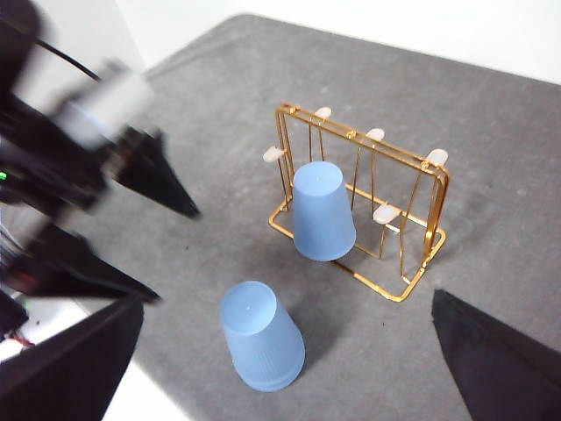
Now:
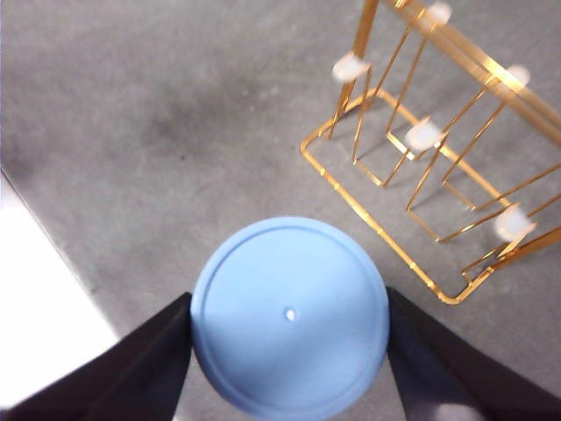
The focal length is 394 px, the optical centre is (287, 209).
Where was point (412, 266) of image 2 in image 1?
[364, 281]
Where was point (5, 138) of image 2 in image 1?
hidden
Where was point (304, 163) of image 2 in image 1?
[273, 231]
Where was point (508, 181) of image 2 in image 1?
[423, 208]
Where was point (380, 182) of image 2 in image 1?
hidden
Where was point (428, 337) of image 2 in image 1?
on the gripper
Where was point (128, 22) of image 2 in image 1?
hidden
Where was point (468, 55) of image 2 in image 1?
[335, 129]
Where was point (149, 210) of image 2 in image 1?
[167, 287]
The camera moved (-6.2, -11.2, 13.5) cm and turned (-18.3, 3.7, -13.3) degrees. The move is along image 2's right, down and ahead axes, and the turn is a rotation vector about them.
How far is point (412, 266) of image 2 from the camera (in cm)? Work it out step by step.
Match in image 1: (364, 281)
Lens distortion: small
Corrected for the turn = (364, 281) rotated by (18.3, -3.7, 13.3) degrees = (333, 168)
Parallax in y = 168 - 266 = -98 px
Pixels from centre = 168 - 209 = -41 px
Depth = (focal length * move down - pixels from centre * move ahead) / parallax = (394 * (-11.2) - (-41) * 13.5) / (-98) = (-4412.8 - (-553.5)) / (-98) = -3859.3 / (-98) = 39.4 cm
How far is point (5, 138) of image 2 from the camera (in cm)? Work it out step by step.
Match in image 1: hidden, so can't triangulate
Depth by eye ≈ 43.2 cm
